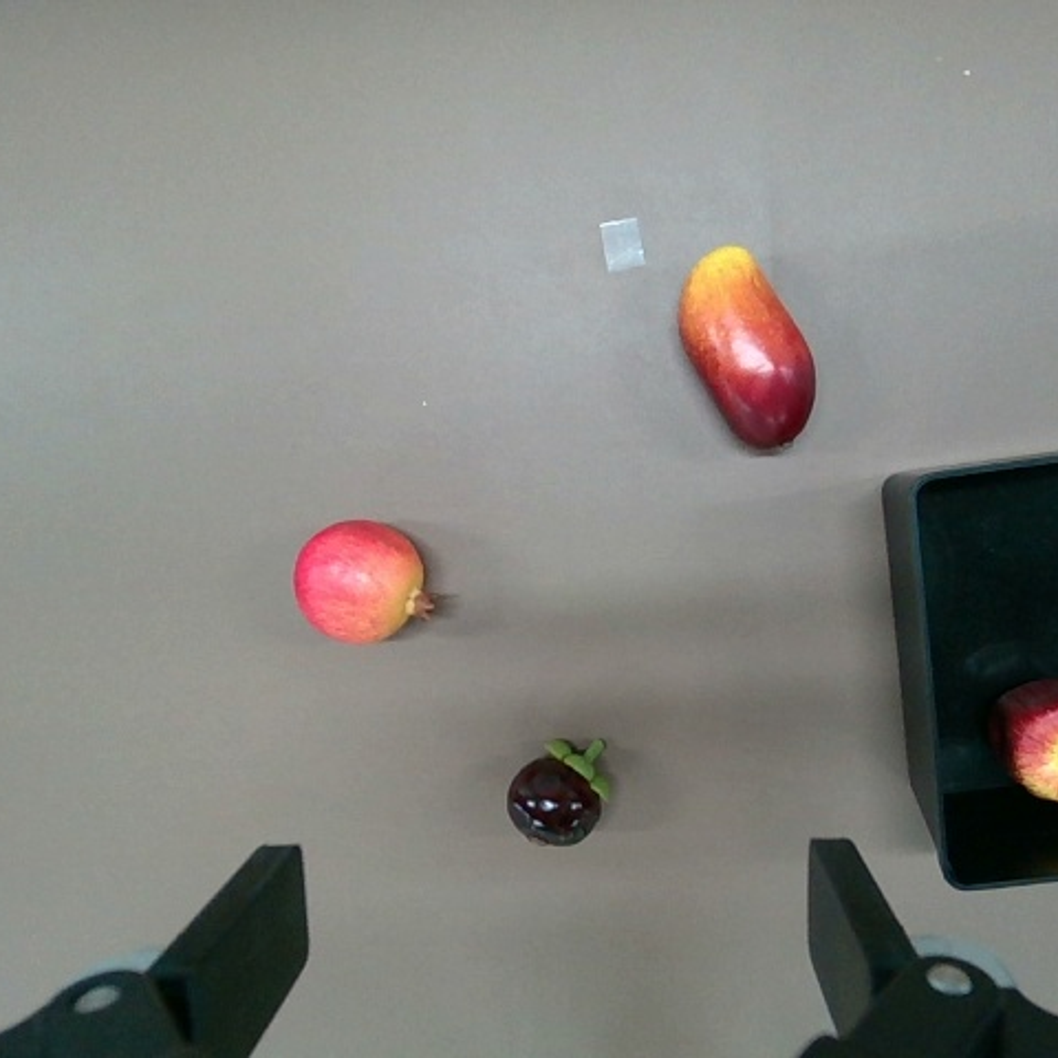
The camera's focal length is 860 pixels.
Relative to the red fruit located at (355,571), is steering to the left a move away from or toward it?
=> toward
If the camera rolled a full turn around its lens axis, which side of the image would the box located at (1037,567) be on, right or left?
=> right
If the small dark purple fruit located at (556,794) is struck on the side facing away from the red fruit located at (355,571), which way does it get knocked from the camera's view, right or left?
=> left
